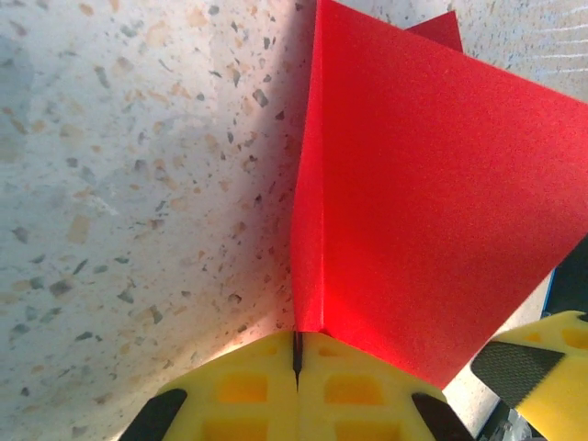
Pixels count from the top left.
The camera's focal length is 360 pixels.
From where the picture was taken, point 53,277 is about 65 mm away.
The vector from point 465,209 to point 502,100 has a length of 28 mm.
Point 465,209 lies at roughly 96 mm from the camera.
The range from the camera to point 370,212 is 105 mm.
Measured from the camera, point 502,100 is 84 mm away.
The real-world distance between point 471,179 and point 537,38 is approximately 191 mm.
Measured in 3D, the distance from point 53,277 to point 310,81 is 70 mm.
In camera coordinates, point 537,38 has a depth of 218 mm.
